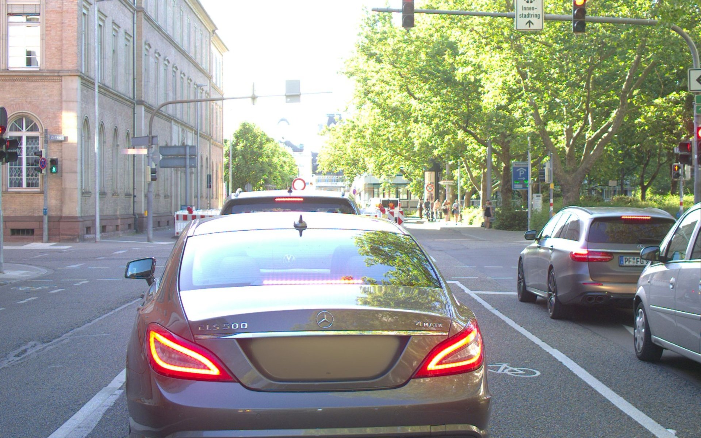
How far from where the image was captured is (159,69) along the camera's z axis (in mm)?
59429

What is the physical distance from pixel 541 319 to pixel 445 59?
50508 millimetres

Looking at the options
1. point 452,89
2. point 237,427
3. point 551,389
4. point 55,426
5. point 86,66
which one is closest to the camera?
point 237,427

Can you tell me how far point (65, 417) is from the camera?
29.3ft

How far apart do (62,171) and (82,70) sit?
3.59 meters

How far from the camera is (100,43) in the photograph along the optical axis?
46.9 meters

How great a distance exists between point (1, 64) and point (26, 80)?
42.5 inches

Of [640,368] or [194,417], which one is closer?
[194,417]

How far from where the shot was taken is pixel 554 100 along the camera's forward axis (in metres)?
52.5

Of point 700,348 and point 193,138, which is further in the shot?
point 193,138

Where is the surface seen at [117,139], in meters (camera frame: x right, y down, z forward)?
(-9.22, -2.96, 49.94)

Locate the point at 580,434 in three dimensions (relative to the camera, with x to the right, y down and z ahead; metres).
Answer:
(1.53, 1.44, 8.26)

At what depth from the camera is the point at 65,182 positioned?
44.4 m

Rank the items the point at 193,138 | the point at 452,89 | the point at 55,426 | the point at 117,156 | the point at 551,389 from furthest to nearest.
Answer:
1. the point at 193,138
2. the point at 452,89
3. the point at 117,156
4. the point at 551,389
5. the point at 55,426

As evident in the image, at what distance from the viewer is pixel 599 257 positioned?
1538 centimetres

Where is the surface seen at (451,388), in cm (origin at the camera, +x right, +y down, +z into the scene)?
(47, 80, 577)

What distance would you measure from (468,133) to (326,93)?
73.2 ft

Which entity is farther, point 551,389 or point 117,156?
point 117,156

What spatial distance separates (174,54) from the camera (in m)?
63.8

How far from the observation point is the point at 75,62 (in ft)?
145

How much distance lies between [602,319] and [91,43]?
3237cm

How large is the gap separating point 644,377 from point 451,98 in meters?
55.4

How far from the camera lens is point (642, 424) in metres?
8.56
